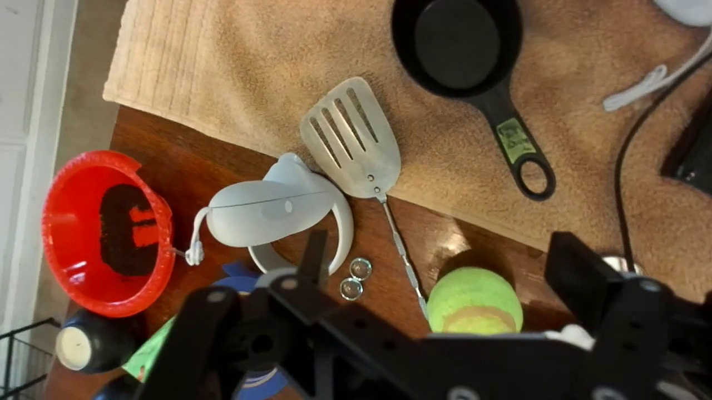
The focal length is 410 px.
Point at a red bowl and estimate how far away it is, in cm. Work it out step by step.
Position in the image: (51, 234)
Edges: (99, 151), (115, 317)
Size in pixels = sqrt((115 - 99)^2 + (317 - 151)^2) = 167 px
Actual size ≈ 14.6 cm
Distance = focal length * actual size / size in pixels = 410 * 14.6 / 167 = 35.8 cm
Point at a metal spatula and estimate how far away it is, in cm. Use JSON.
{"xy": [356, 138], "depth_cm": 31.5}
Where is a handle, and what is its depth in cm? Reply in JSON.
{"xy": [500, 111], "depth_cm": 26.5}
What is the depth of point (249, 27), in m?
0.35
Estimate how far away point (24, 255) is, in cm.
143.9
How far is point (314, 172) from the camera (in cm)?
34.6
